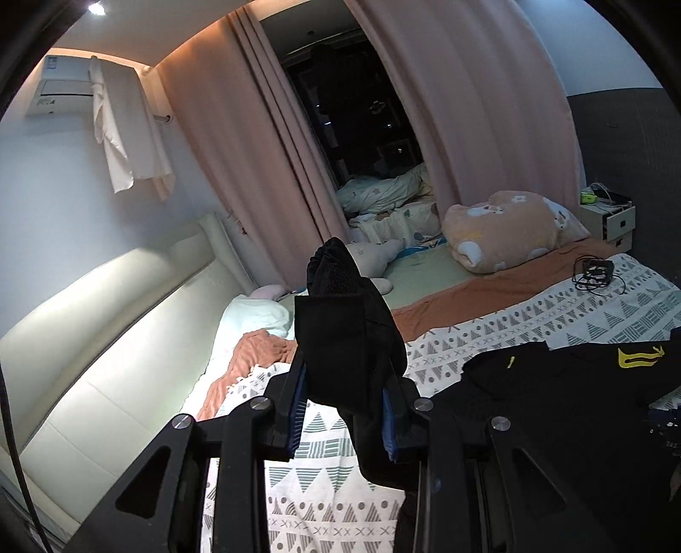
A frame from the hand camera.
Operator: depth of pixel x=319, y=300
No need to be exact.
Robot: roughly 0.10 metres
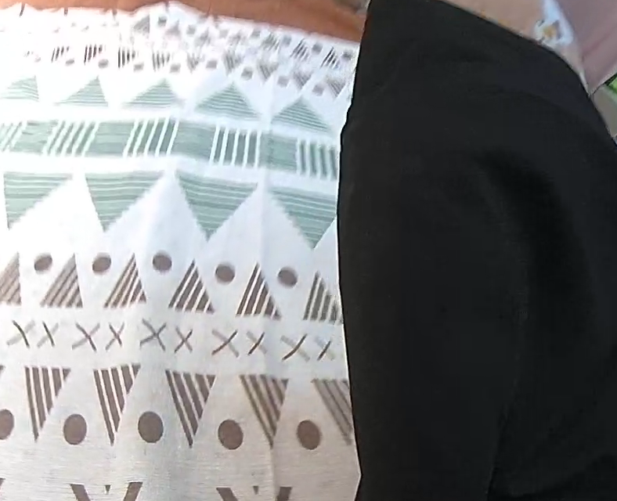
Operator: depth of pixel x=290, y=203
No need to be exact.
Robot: roughly 0.38 metres
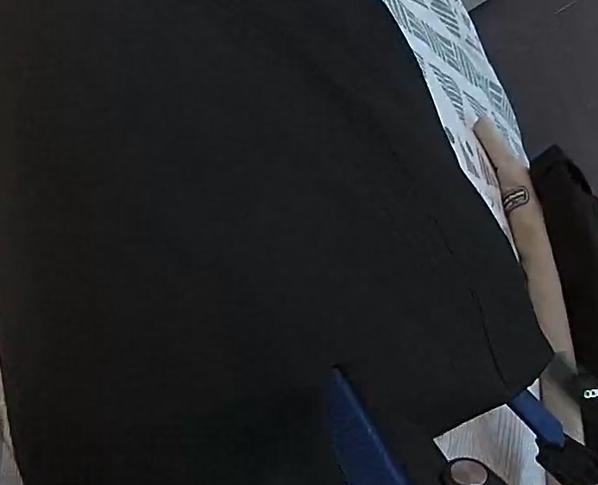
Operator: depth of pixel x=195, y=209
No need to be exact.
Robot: roughly 0.17 metres
